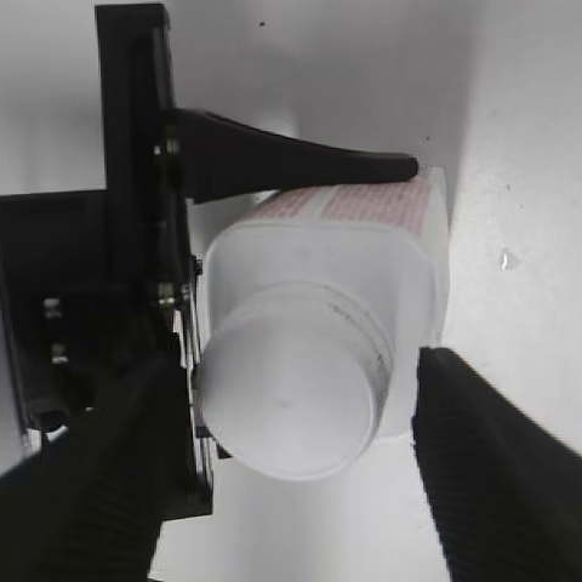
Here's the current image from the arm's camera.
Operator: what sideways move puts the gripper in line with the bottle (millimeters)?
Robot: 6 right
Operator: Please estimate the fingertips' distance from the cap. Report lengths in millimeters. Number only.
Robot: 12
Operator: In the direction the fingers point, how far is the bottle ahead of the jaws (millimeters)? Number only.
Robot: 6
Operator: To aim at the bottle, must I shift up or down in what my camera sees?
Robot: up
